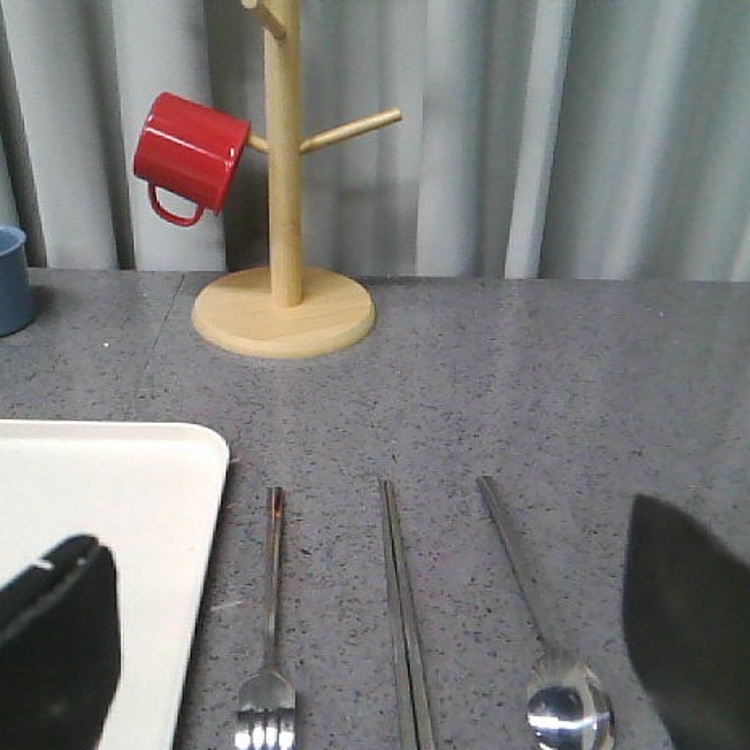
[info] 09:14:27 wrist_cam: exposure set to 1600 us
How much do the fingers need to go left or right to get in line with the fork at (271, 647)? In metres, please. 0.046 meters to the left
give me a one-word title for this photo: tableware
What vertical correction in the tool frame aligns the tool tip with the fork at (271, 647)? In metres, please. 0.180 meters down
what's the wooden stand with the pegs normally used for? it's normally used for hanging mugs.
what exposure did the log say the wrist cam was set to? the log says the exposure was set to 1600 us.
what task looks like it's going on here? sorting or setting out tableware
